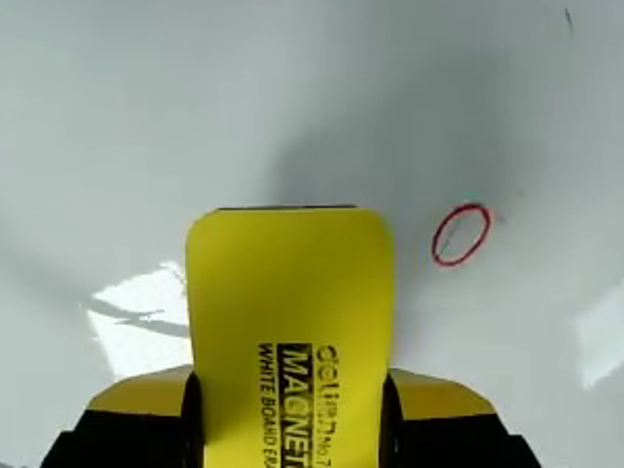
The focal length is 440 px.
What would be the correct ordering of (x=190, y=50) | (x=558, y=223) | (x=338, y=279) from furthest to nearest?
1. (x=558, y=223)
2. (x=190, y=50)
3. (x=338, y=279)

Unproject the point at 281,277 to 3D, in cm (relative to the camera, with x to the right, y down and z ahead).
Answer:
(-0.6, 1.0, 9.5)

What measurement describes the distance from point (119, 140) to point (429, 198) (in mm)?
131

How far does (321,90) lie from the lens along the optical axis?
0.554 feet

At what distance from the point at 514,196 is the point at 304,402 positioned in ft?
0.45

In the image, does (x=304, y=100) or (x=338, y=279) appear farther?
(x=304, y=100)

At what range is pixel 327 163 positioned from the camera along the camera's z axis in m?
0.17

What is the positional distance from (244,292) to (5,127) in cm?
15.2

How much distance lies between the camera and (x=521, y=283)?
0.19 m

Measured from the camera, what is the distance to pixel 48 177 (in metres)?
0.17

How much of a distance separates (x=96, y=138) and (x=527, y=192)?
0.622 ft

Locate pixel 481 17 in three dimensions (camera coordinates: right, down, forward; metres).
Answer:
(0.078, -0.095, 0.169)

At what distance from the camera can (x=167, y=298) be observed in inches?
6.90

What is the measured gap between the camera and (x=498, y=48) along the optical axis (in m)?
0.17

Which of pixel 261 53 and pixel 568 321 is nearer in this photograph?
pixel 261 53

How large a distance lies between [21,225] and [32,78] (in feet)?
0.22

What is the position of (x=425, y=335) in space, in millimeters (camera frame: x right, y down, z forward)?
(50, 46, 186)

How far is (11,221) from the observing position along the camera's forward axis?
16.6 centimetres

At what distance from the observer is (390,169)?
0.575 ft

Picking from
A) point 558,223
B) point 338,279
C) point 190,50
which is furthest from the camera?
point 558,223

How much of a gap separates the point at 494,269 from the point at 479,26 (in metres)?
0.11

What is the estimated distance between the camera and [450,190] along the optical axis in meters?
0.18
